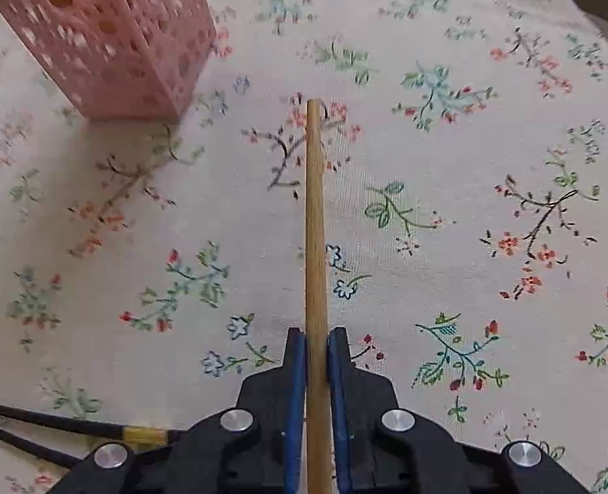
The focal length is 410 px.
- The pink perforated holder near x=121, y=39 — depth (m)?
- 0.159 m
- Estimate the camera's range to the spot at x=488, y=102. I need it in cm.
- 19.6 cm
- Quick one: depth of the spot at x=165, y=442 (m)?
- 0.152 m
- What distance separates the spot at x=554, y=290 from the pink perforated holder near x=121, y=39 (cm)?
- 23.4 cm
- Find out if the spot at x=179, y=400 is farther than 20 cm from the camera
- no
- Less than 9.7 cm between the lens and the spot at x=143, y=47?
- no
